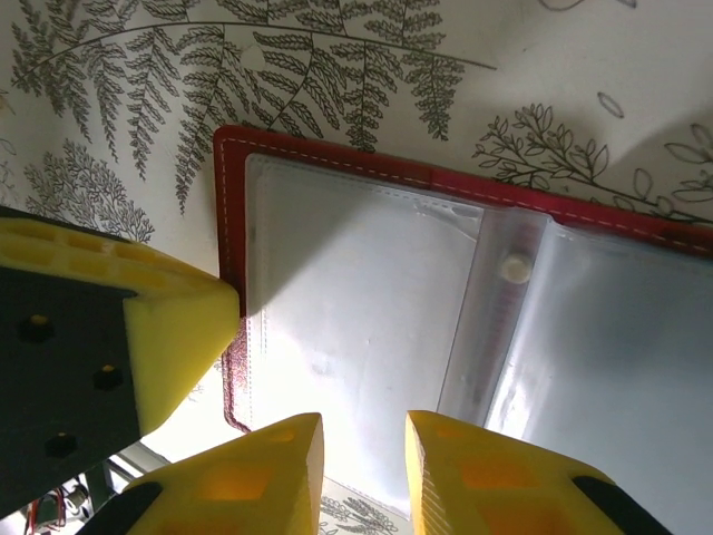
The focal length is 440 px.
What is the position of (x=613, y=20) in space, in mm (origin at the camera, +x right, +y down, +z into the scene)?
(42, -40, 70)

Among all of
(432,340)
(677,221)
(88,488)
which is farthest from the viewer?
(88,488)

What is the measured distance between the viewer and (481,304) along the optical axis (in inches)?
3.67

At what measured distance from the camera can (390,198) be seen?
0.098 meters

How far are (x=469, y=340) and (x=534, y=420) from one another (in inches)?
0.90

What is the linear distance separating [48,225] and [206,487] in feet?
0.283

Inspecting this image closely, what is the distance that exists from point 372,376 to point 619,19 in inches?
3.68

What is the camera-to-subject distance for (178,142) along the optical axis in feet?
0.412

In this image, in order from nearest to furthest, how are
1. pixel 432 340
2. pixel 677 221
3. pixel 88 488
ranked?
pixel 677 221
pixel 432 340
pixel 88 488

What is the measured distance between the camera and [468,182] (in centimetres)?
8.9

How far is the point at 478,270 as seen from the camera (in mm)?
91

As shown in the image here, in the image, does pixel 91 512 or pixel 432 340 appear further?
pixel 91 512

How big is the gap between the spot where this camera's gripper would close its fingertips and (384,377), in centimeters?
2.4

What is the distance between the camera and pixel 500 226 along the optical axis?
86mm

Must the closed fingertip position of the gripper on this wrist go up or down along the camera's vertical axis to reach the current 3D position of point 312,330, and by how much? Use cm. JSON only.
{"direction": "up", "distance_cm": 1.8}

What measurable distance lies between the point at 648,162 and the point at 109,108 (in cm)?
14.4

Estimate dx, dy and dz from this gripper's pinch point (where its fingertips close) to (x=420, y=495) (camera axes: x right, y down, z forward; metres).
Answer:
(0.009, 0.003, -0.019)

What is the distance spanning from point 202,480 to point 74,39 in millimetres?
135

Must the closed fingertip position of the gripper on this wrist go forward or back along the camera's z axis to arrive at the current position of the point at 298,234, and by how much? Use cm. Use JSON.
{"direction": "forward", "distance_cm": 2.0}

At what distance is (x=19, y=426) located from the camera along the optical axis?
8.6 cm

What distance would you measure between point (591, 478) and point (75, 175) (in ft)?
0.580

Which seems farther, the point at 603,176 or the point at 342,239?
the point at 342,239

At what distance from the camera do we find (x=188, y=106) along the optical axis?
11.9 centimetres

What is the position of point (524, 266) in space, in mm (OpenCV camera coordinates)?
(33, 0, 86)

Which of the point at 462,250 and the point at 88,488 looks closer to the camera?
the point at 462,250

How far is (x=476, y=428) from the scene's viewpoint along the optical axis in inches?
3.14

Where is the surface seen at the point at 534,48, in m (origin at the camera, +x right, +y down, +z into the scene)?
(0.031, -0.039, 0.077)
